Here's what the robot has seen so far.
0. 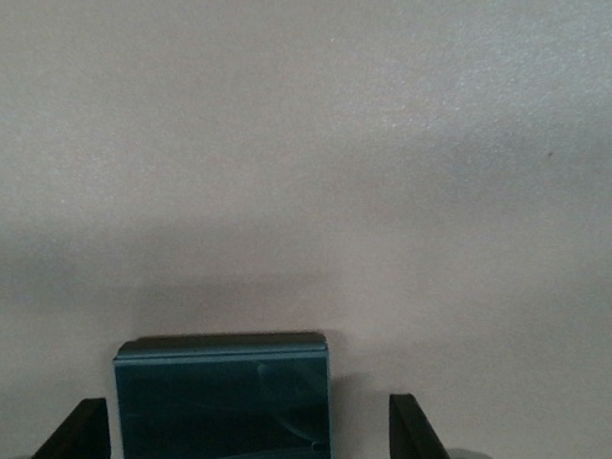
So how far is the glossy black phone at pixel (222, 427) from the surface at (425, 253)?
Roughly 8.9 centimetres in a straight line.

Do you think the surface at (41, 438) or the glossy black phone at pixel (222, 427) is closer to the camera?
The glossy black phone at pixel (222, 427), by the look of it.

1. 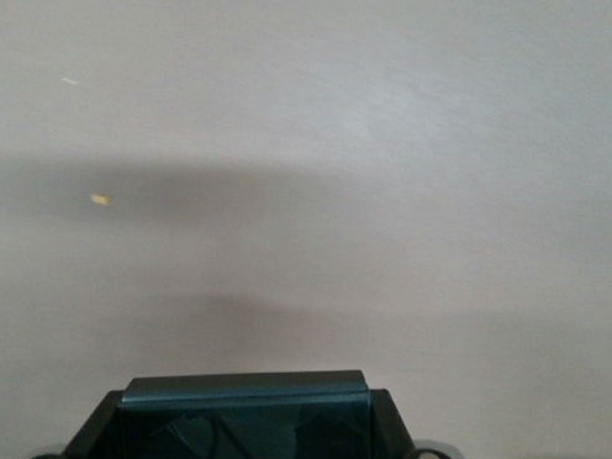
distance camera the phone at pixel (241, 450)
The camera is 13.1 centimetres from the phone at pixel (241, 450).

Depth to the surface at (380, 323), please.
25.8 centimetres.

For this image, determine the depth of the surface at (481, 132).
I'd estimate 24.3 centimetres.

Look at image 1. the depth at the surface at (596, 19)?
Roughly 23.5 centimetres.

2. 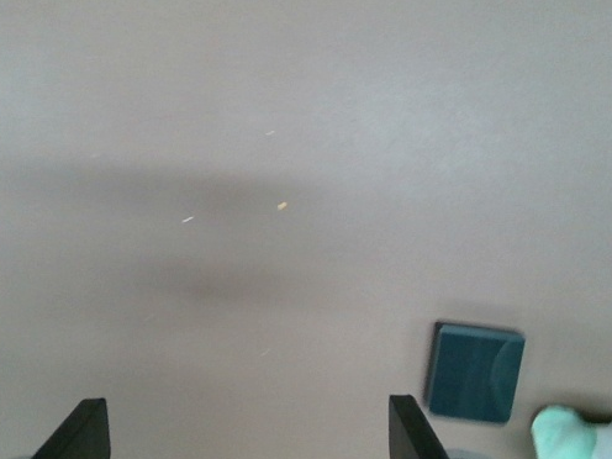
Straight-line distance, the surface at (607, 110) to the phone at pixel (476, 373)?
About 23.5 centimetres.

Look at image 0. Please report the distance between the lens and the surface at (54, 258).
It's roughly 16.7 centimetres from the lens.

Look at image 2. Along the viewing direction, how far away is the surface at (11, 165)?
I'd say 40.5 centimetres.

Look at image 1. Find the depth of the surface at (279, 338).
Close to 25.7 centimetres.

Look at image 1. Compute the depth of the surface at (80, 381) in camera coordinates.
It's roughly 25.7 centimetres from the lens.

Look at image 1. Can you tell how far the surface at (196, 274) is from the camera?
Close to 24.9 centimetres.

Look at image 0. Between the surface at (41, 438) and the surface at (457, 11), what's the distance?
About 21.3 centimetres, straight-line.

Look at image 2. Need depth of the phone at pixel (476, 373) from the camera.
The phone at pixel (476, 373) sits about 41.2 centimetres away.

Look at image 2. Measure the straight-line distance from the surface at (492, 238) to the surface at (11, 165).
About 41.8 centimetres, straight-line.

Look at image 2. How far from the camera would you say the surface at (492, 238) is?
Close to 40.2 centimetres.

